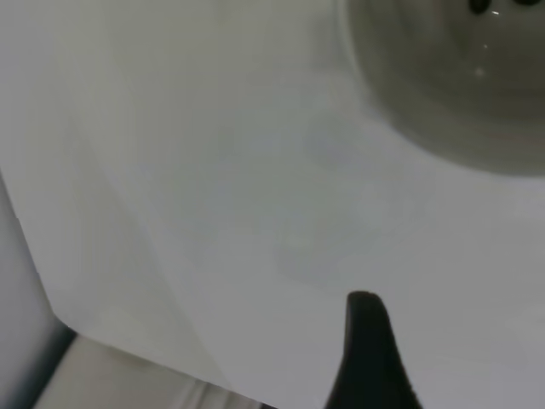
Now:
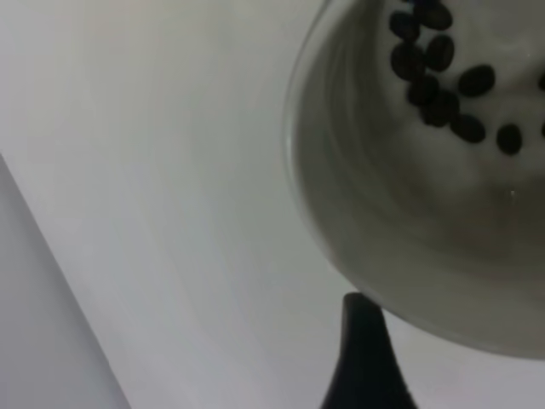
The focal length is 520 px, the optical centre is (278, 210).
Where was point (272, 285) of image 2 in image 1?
out of view
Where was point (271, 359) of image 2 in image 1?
out of view
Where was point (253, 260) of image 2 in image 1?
out of view
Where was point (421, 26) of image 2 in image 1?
out of view
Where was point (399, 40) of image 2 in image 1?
out of view
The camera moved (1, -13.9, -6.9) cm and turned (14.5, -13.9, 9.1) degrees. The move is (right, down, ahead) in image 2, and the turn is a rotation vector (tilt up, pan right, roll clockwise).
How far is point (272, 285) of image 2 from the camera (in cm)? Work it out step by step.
Same point in image 1: out of view, so can't triangulate
Estimated depth ~ 22.7 cm
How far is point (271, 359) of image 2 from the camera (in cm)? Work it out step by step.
Same point in image 1: out of view, so can't triangulate
Estimated depth ~ 25.6 cm
